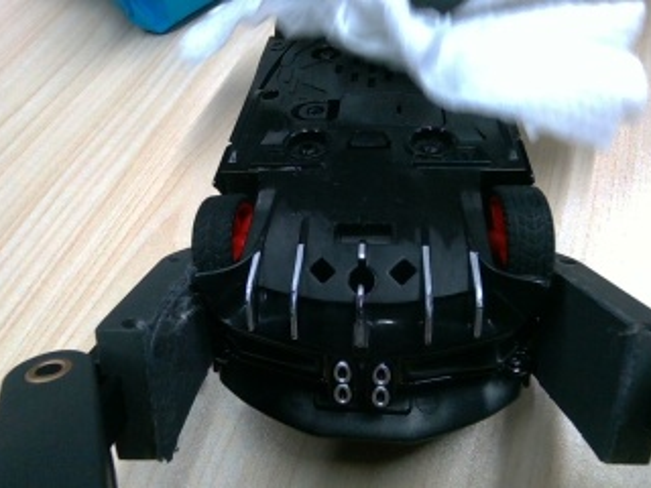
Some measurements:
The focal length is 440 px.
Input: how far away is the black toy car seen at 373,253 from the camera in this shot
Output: Roughly 73 millimeters from the viewpoint.
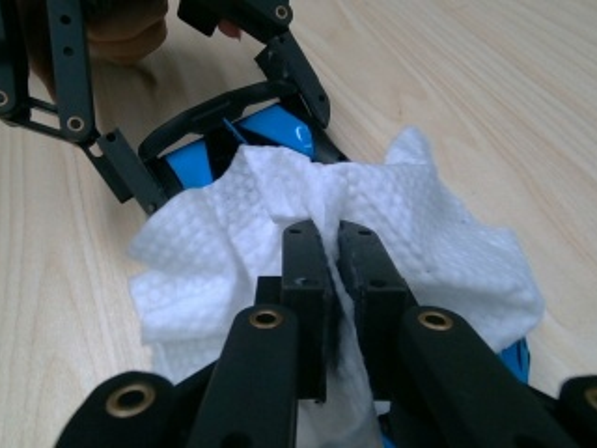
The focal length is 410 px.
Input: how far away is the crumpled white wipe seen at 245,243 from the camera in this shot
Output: Roughly 98 millimeters from the viewpoint.
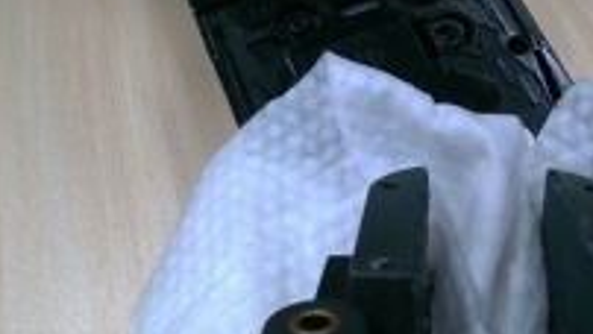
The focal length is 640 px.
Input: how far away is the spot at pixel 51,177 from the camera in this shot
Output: Roughly 175 millimeters from the viewpoint.
